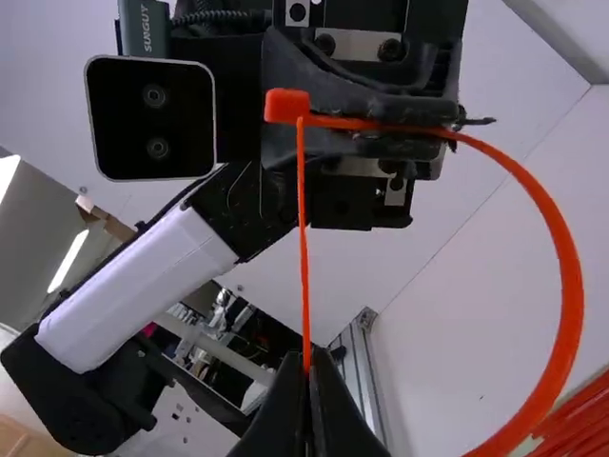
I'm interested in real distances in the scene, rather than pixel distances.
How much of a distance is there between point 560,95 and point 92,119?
817mm

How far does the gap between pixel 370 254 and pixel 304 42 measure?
728mm

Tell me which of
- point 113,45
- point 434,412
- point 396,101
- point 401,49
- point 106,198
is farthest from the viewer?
point 106,198

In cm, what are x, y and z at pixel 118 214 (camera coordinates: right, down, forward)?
(-40.2, -3.9, 79.8)

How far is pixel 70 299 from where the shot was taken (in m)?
0.297

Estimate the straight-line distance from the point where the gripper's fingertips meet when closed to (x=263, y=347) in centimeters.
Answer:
199.3

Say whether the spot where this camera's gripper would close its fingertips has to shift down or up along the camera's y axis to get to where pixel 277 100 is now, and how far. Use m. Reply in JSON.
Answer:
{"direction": "up", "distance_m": 0.060}

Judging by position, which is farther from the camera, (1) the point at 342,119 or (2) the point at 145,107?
(2) the point at 145,107

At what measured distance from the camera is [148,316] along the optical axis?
29.1 centimetres

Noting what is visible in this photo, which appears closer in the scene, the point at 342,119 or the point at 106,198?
the point at 342,119

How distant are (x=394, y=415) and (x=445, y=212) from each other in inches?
16.00

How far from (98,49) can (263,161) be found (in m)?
0.726

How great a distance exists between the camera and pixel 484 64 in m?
0.675

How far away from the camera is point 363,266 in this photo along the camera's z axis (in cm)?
82.7

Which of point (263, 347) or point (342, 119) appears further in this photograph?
point (263, 347)

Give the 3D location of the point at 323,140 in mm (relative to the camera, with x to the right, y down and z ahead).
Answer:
(4, -21, 84)

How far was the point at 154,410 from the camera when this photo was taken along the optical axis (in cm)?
33.9

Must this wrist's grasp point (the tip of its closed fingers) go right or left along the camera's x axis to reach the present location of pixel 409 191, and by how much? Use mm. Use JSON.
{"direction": "right", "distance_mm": 44}

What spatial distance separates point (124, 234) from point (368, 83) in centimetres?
317.3

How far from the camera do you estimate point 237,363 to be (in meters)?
1.201

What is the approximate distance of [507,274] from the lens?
1.942ft

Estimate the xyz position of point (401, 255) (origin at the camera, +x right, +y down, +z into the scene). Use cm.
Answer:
(20.8, 4.9, 81.5)

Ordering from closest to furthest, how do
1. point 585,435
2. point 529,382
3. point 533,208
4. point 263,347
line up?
point 585,435
point 529,382
point 533,208
point 263,347

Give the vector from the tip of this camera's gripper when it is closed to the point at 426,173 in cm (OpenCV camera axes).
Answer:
(4.0, -5.5, 3.0)

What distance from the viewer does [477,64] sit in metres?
0.675

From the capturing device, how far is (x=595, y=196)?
53.5 cm

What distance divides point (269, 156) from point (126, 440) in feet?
1.040
